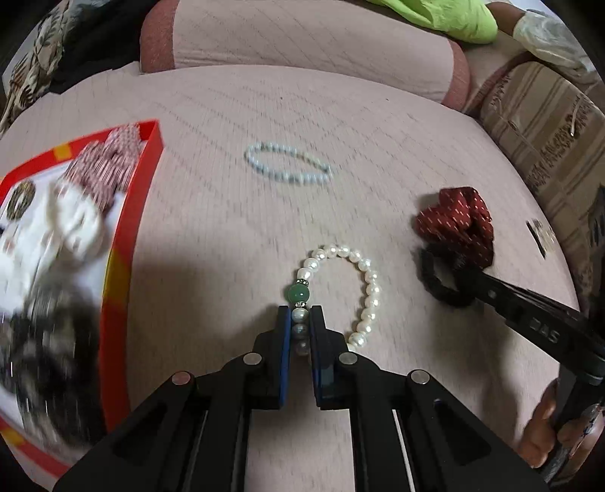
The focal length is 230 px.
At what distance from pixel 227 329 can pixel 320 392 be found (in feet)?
0.223

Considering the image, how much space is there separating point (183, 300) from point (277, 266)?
0.198 feet

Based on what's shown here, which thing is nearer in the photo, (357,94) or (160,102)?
(160,102)

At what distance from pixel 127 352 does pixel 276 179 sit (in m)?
0.159

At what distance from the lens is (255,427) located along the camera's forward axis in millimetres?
93

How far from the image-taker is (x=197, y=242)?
0.452 ft

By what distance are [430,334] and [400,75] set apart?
20.46 inches

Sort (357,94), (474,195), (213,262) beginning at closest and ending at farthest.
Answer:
(213,262)
(474,195)
(357,94)

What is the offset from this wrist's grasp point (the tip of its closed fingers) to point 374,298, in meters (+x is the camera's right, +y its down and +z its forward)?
(0.048, -0.006, 0.011)

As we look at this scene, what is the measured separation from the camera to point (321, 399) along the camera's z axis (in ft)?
0.218

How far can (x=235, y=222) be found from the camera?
5.90 inches

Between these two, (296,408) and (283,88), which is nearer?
(296,408)

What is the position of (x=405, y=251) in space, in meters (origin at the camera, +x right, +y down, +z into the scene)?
(0.080, -0.001, 0.166)

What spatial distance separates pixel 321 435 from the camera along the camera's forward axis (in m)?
0.096

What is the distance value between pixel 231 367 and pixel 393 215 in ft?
0.540

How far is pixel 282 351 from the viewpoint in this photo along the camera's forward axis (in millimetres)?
86

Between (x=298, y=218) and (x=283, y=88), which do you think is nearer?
(x=298, y=218)

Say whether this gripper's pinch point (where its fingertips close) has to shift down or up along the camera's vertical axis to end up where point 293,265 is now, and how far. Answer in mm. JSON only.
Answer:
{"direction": "up", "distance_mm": 27}

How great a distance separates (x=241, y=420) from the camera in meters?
0.052

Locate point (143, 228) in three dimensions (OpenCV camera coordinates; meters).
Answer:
(-0.109, -0.017, 0.133)

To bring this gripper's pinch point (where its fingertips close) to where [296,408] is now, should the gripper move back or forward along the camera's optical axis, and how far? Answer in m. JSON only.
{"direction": "back", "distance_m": 0.028}

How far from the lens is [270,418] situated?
0.320 ft

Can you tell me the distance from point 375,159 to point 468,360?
0.658 ft

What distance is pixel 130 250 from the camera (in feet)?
0.385

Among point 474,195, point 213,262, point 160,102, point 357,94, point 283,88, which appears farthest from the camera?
point 357,94

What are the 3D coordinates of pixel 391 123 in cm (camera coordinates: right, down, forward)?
(12.2, -17.4, 26.0)

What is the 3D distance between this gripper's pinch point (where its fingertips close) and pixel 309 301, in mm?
10
